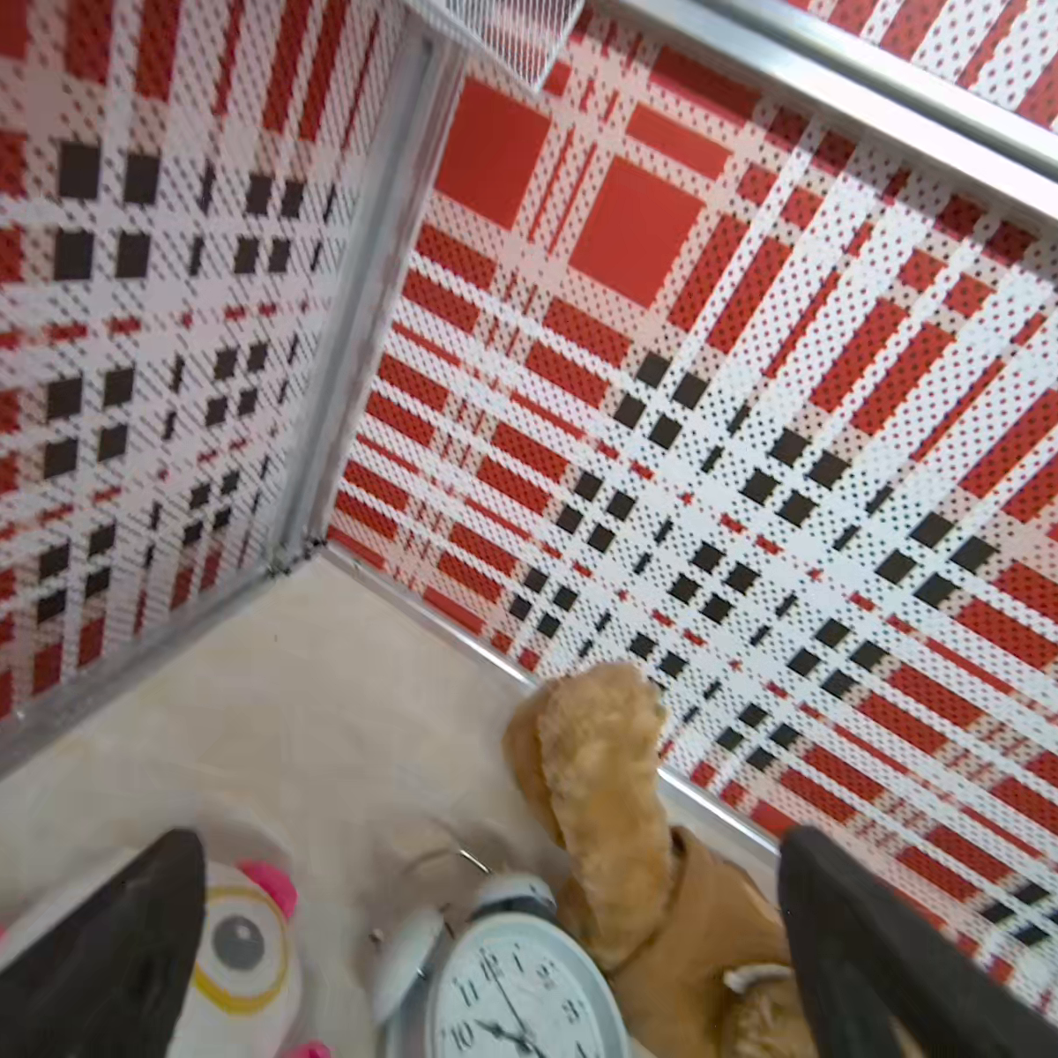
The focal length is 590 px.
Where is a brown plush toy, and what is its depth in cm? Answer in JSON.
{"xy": [668, 916], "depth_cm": 30.2}
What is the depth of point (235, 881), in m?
0.26
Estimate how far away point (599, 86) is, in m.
0.39
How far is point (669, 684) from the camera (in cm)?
54.3
